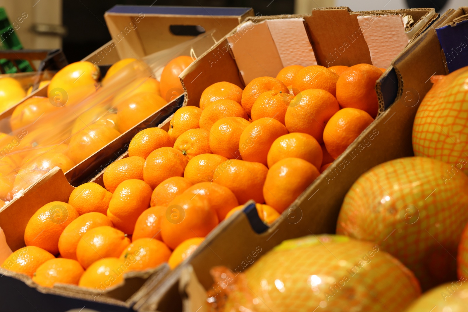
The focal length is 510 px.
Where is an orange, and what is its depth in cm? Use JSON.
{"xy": [39, 169], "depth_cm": 67.8}
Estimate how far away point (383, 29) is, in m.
0.634
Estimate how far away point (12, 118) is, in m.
0.809
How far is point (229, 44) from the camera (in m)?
0.722
